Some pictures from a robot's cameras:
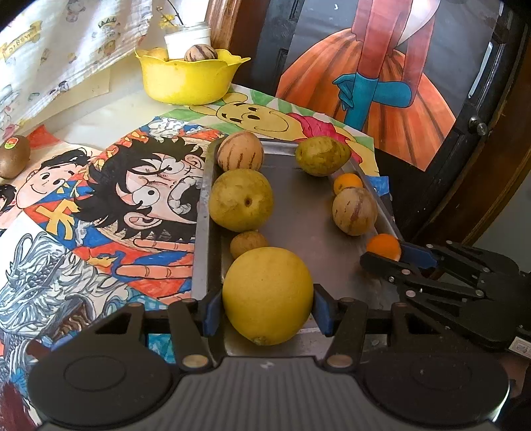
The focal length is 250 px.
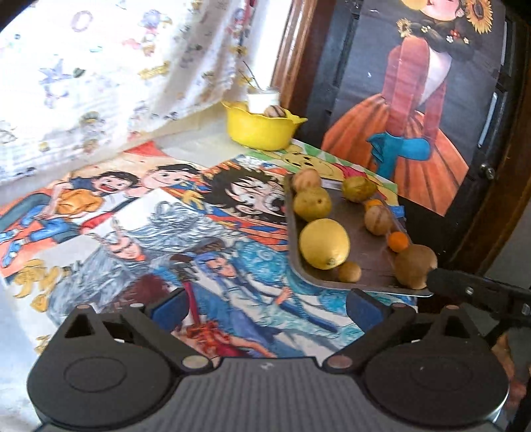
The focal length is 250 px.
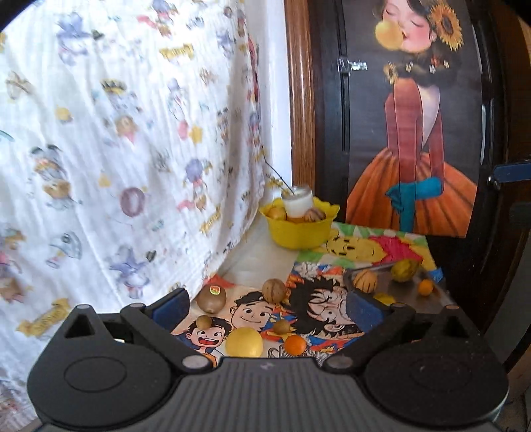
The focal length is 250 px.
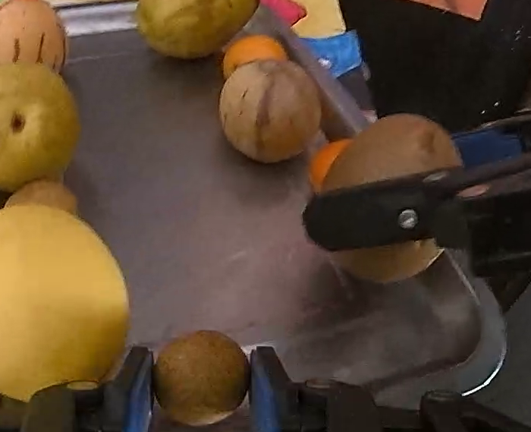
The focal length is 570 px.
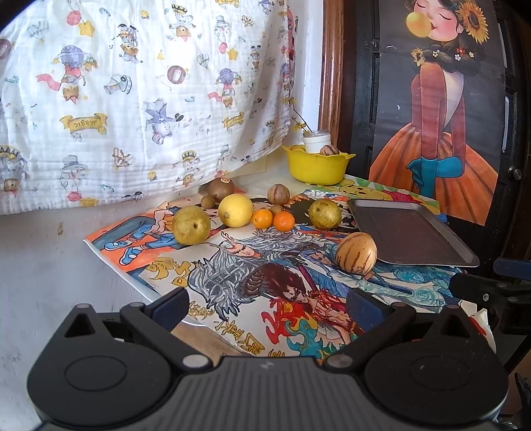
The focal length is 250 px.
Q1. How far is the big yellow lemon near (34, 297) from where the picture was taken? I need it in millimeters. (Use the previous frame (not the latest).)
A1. Approximately 137 mm.

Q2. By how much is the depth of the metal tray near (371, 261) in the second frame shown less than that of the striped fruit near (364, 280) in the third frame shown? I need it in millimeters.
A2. 154 mm.

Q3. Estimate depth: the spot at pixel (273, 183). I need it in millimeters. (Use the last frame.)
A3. Approximately 682 mm.

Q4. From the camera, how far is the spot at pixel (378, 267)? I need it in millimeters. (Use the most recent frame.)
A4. Approximately 305 mm.

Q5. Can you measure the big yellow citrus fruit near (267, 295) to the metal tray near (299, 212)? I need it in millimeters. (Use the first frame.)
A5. Approximately 145 mm.

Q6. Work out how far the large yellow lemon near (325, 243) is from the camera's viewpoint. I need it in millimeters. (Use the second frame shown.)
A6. Approximately 253 mm.

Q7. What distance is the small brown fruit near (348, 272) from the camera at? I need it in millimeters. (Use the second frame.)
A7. Approximately 253 mm.

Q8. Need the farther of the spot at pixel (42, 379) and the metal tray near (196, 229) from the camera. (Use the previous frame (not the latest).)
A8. The metal tray near (196, 229).

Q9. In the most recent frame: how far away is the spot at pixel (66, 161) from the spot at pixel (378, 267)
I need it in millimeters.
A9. Approximately 446 mm.

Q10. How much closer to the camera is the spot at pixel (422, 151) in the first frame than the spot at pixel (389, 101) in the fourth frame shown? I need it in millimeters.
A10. 249 mm.

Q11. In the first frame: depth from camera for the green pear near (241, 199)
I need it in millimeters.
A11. Approximately 177 mm.

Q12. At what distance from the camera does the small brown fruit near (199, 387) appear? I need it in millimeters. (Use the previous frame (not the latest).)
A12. Approximately 144 mm.

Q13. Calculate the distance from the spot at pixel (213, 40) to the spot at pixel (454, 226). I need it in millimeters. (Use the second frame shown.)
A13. Approximately 1087 mm.

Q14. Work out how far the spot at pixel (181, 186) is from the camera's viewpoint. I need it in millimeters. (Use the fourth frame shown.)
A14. Approximately 245 mm.

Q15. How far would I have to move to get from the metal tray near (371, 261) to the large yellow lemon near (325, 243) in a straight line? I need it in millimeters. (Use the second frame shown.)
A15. Approximately 97 mm.

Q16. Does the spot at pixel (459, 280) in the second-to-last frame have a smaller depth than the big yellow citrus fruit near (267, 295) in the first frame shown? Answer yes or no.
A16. No.

